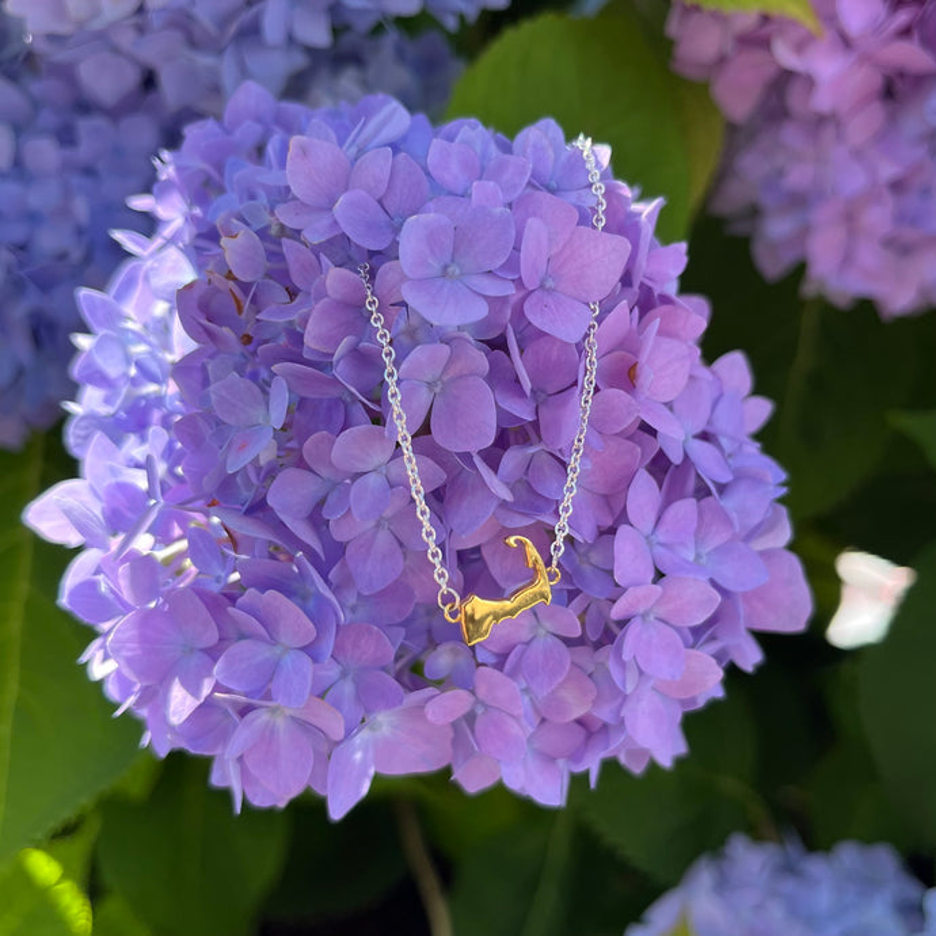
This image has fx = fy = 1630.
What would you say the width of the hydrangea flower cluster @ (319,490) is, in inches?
5.8 inches.
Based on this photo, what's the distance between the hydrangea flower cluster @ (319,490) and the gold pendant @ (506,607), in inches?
1.7 inches.
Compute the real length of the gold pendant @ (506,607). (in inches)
0.8 inches.
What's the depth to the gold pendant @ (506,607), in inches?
12.4 inches.
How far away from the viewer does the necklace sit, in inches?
12.7 inches.
